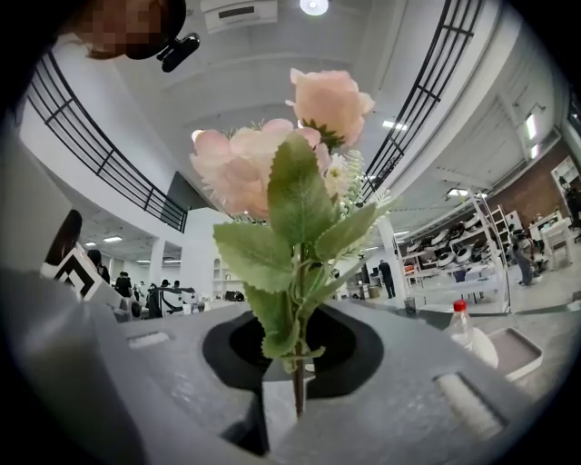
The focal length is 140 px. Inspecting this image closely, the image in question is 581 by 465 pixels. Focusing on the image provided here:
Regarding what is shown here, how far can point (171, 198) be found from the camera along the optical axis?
11.105 ft

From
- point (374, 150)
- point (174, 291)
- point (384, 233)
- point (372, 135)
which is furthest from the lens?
point (374, 150)

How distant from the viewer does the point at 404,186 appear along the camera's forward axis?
2.16 metres

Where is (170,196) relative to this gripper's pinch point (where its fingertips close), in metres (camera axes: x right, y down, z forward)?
(-4.275, -1.193, 3.605)

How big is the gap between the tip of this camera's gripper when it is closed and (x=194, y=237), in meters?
4.69

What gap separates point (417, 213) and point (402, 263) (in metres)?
2.67

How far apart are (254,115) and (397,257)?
5.65 metres

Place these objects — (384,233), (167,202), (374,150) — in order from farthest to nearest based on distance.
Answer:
(374,150)
(167,202)
(384,233)

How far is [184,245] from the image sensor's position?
3.61 meters

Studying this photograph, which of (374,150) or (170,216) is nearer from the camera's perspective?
(170,216)

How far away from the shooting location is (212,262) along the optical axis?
10.940ft

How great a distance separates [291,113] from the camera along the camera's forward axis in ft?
12.07

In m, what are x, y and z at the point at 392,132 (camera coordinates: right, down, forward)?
(2.185, -2.170, 2.273)

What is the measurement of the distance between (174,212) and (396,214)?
23.554ft

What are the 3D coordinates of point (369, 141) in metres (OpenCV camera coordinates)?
(3.000, -3.513, 4.487)

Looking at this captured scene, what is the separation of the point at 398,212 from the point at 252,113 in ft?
18.29

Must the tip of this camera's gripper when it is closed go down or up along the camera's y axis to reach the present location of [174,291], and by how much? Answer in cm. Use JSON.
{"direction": "down", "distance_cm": 125.2}

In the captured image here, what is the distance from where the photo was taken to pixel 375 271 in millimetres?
6934

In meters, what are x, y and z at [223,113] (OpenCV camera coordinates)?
(-2.235, -3.667, 3.291)

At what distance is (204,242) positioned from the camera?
11.702 feet

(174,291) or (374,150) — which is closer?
(174,291)

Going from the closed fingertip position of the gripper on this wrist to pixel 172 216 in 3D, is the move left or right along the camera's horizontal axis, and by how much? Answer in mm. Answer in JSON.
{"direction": "left", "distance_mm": 3895}

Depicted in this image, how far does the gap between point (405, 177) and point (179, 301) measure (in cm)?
524.5

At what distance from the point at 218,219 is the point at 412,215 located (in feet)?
21.21

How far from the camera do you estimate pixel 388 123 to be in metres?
3.58

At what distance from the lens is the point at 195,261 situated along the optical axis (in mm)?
3380

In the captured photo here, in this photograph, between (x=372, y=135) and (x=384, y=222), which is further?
(x=372, y=135)
